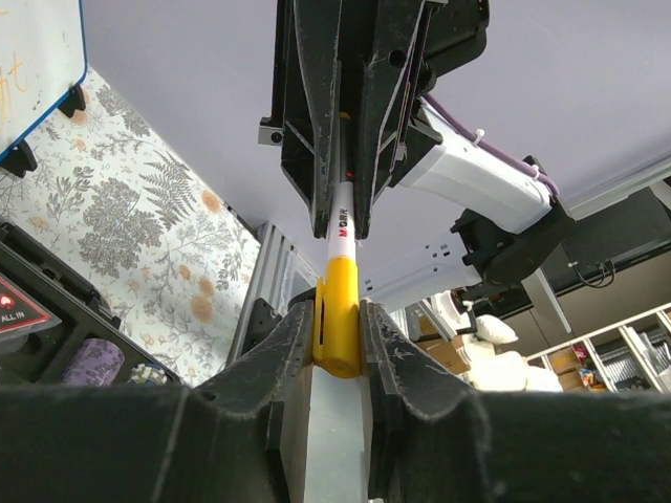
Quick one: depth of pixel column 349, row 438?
77.5 centimeters
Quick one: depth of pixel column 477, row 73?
71.3 centimeters
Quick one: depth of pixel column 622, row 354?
379.0 centimeters
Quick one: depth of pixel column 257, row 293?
74.4 centimeters
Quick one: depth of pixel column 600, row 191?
82.7 centimeters
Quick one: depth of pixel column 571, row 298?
422.0 centimeters
